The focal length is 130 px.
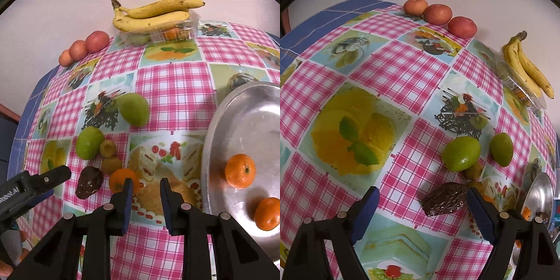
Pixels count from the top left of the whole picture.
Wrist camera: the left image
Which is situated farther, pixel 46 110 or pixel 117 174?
pixel 46 110

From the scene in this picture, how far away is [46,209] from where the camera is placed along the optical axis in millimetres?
208

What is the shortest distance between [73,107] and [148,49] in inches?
8.41

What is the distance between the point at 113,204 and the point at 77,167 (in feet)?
0.52

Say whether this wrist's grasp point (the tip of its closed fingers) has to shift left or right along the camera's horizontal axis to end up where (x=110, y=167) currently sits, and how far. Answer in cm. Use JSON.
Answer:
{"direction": "left", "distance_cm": 4.3}

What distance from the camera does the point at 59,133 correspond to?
0.26 m

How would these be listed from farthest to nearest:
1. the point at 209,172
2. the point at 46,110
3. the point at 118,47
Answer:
the point at 46,110
the point at 118,47
the point at 209,172

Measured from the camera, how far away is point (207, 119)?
0.15 m

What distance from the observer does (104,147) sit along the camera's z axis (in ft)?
0.57

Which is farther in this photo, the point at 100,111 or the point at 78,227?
the point at 100,111

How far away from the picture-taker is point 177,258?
4.17 inches

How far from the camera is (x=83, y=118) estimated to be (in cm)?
24.2

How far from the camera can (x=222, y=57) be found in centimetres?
16.8

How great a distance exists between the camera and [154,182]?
155 mm

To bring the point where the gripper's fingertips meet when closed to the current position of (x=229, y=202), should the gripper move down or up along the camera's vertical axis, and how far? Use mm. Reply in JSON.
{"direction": "down", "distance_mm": 25}

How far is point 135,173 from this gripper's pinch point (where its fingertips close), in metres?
0.04

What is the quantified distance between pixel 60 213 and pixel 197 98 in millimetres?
308

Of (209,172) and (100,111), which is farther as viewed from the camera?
(100,111)

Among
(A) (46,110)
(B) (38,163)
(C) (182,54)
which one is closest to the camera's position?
(C) (182,54)

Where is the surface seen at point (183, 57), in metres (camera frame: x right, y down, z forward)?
(0.076, -0.153, 0.197)

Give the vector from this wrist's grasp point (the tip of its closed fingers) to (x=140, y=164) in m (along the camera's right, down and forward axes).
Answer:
(-0.006, -0.013, 0.043)

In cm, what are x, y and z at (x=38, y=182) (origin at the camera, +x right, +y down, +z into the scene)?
(-9.1, 3.6, 8.7)

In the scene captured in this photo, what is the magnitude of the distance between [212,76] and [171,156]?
0.14 meters

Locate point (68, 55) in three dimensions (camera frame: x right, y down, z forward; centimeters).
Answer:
(-26.6, -31.6, 35.9)

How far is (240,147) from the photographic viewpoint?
0.412ft

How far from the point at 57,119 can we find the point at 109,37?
1.121 ft

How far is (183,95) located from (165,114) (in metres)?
0.04
